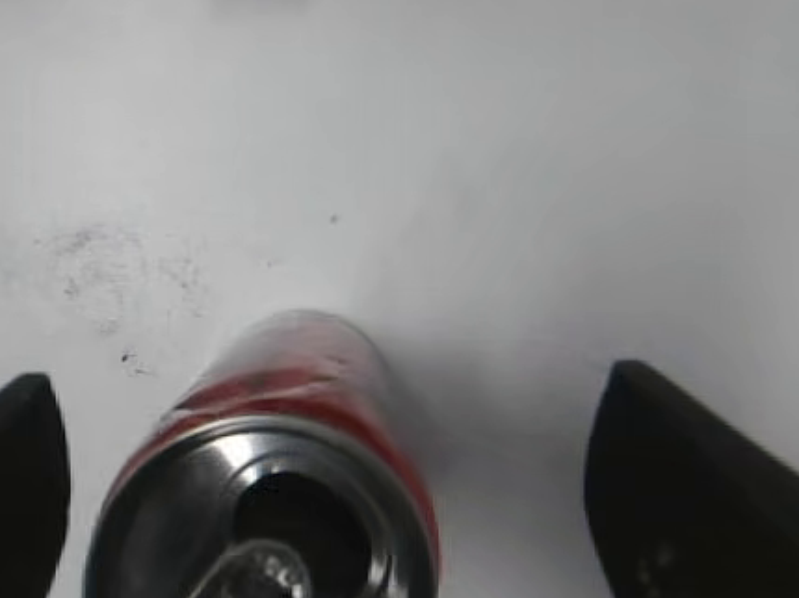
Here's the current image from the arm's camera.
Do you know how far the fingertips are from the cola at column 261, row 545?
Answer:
24 mm
